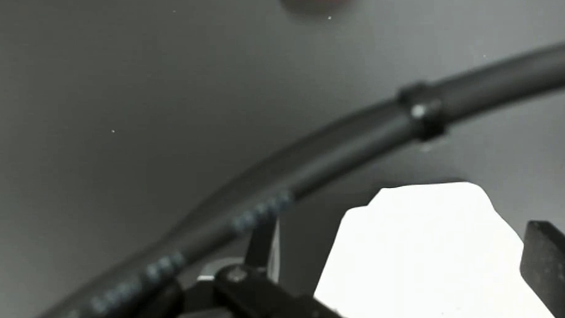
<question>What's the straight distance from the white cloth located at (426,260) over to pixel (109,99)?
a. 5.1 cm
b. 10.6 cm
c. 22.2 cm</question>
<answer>c</answer>
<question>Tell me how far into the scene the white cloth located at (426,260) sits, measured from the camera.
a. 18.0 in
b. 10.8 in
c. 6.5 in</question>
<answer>b</answer>
